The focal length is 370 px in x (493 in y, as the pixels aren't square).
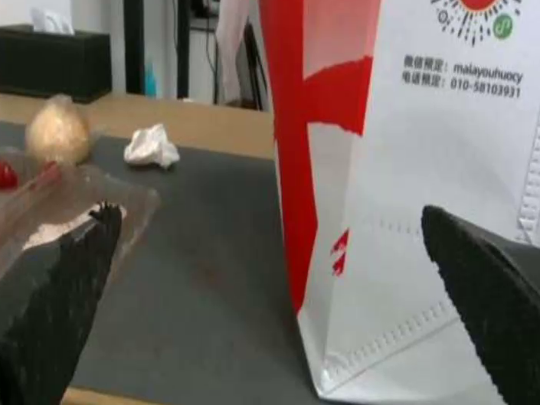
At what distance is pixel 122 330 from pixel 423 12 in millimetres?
243

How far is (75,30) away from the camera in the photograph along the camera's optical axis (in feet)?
2.682

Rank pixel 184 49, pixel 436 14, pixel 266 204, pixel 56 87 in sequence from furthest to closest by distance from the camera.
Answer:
pixel 184 49, pixel 56 87, pixel 266 204, pixel 436 14

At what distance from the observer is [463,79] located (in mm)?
185

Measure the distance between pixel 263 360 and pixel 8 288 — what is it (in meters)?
0.202

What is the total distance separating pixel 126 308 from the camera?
286 millimetres

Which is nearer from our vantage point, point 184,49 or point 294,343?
point 294,343

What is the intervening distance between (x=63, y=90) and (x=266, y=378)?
26.97 inches

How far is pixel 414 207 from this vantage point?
201 millimetres

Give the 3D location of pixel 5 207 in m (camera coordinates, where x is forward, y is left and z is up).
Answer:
(0.334, 0.247, -0.003)

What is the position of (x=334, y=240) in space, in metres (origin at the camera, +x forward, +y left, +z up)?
(0.214, -0.036, -0.016)

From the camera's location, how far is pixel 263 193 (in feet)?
1.570

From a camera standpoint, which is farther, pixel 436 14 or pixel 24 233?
pixel 24 233

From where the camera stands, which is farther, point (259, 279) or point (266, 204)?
point (266, 204)

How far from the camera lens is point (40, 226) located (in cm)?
35.2

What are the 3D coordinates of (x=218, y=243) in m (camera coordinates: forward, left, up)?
(0.376, 0.052, -0.031)

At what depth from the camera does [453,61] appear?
0.604 feet

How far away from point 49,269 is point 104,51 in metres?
0.813

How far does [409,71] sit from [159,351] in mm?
204

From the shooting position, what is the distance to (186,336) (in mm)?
271

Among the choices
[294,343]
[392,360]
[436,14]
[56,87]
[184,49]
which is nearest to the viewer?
[436,14]

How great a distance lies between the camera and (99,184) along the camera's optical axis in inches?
16.69

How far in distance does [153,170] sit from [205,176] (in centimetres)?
7.2
